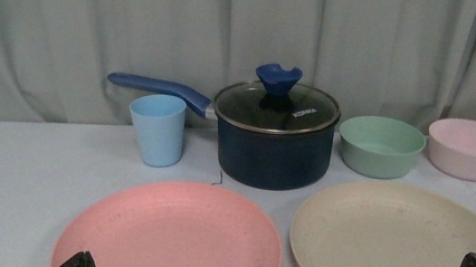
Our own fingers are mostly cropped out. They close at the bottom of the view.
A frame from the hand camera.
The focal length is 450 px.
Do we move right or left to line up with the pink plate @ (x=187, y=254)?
left
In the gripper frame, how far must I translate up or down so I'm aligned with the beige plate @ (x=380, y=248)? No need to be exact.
down: 25 centimeters
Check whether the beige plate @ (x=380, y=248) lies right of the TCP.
yes
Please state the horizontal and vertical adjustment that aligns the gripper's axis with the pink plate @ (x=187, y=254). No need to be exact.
left: 5 centimeters and down: 25 centimeters
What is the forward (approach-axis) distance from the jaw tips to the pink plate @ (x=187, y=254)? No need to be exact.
28 centimeters
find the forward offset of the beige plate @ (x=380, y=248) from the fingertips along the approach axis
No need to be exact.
29 centimeters
